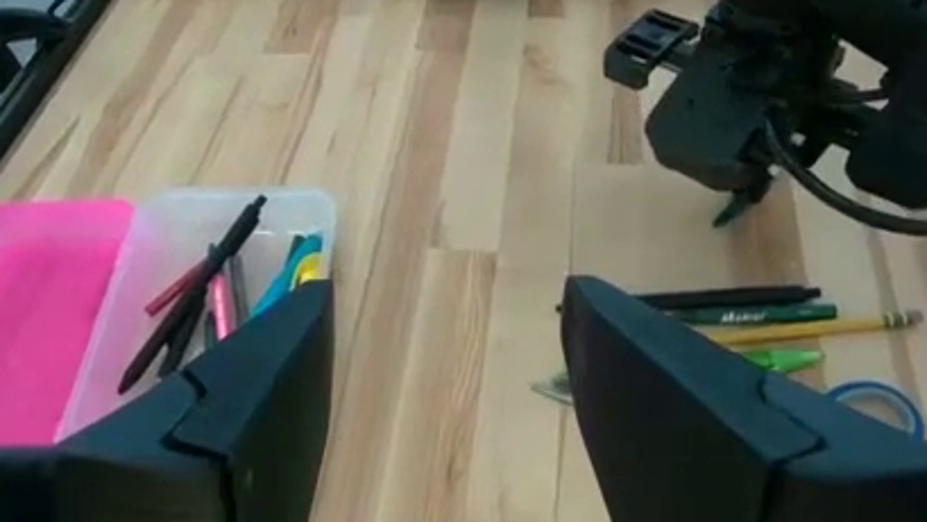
If the yellow pencil at pixel <903, 318> were turned to face toward the green pen at pixel <721, 316>, which way would it face in the image, left or right?
a) right b) left

b) left

If a sheet were pulled sideways across the picture so it covered the green pen at pixel <721, 316> before the yellow pencil at pixel <903, 318>, which side would it come from, left or right?
a) left b) right

a) left

